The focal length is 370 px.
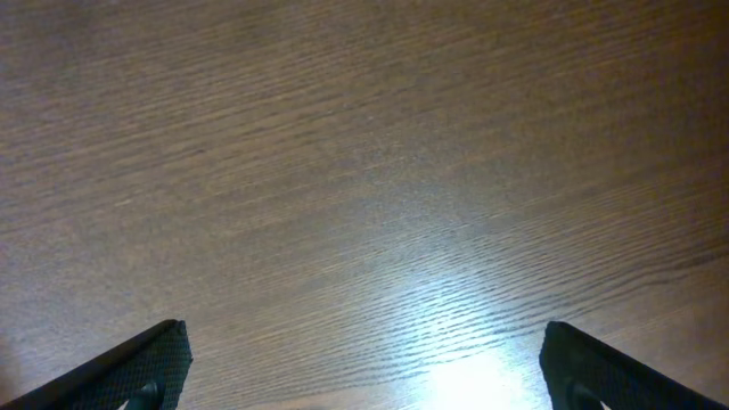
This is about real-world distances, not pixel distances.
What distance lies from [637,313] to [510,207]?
0.466 ft

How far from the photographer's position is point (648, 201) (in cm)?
25.5

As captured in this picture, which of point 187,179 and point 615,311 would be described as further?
point 615,311

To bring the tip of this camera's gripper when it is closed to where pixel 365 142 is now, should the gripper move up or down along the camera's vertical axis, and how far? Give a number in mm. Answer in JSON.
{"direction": "up", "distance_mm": 70}

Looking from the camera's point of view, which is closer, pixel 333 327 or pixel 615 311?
pixel 333 327

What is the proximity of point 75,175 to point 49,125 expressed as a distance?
0.089 feet

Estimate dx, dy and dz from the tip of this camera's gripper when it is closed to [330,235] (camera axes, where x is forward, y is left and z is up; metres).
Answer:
(0.129, 0.018, 0.016)

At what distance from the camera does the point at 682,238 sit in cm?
26.7

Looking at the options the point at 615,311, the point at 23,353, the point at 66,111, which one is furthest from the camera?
the point at 615,311

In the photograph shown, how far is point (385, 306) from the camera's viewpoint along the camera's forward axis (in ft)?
0.788

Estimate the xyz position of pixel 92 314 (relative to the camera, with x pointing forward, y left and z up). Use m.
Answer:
(0.211, 0.154, -0.064)

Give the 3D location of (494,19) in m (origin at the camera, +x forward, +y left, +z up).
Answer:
(0.211, -0.077, 0.105)

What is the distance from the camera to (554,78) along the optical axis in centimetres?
22.4

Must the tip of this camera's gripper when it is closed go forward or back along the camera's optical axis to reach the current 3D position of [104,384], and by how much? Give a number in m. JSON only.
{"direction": "back", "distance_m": 0.029}

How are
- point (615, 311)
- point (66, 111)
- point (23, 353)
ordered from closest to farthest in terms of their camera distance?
point (66, 111), point (23, 353), point (615, 311)

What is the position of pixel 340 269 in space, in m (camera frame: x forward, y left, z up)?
(0.229, 0.013, -0.041)

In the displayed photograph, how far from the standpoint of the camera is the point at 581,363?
7.7 cm

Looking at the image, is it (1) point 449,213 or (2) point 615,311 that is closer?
(1) point 449,213

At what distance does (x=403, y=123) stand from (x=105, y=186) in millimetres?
168

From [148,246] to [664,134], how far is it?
1.095 ft

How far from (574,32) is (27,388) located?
385 mm

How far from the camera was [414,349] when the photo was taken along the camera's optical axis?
0.251 metres

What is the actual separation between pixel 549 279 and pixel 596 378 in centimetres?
20.3

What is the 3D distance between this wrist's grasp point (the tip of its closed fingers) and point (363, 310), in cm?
14.7

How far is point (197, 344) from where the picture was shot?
22.5 cm

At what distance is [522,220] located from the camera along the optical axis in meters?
0.242

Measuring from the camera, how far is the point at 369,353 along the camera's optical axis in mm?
246
